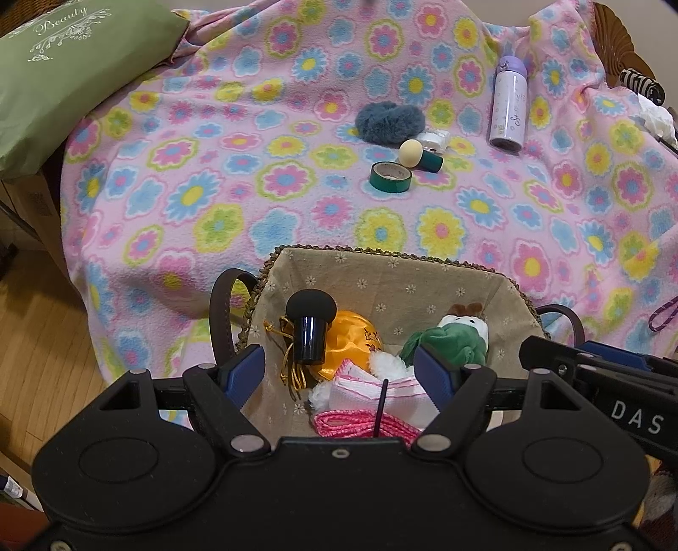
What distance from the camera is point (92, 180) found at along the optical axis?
0.32 meters

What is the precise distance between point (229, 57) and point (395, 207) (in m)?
0.45

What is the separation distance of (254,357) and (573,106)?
0.62 meters

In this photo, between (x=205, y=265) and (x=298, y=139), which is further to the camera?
(x=298, y=139)

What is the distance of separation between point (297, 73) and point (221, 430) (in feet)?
1.81

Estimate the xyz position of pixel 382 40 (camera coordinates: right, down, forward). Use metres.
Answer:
(0.070, -0.409, 0.431)

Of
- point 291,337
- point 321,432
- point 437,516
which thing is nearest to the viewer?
point 437,516

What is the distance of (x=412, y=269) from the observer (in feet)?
0.92

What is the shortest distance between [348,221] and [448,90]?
374mm

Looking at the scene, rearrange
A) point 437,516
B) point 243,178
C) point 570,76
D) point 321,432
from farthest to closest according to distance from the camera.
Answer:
point 570,76 → point 243,178 → point 321,432 → point 437,516

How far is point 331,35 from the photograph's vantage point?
17.09 inches

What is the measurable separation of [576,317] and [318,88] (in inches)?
19.60

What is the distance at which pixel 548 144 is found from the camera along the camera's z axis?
43.7 cm

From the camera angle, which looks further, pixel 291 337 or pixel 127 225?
pixel 127 225

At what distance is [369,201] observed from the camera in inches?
12.65

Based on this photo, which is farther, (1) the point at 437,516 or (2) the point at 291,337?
(2) the point at 291,337

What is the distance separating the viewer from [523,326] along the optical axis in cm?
24.7

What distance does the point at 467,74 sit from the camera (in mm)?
450

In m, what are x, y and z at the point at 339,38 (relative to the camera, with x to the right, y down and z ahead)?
(-0.004, -0.416, 0.436)

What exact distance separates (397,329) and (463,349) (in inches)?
2.90

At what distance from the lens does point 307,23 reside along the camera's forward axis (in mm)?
417

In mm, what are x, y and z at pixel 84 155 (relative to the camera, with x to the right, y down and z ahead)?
(-351, -166, 299)

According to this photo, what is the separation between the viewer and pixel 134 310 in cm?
27.9
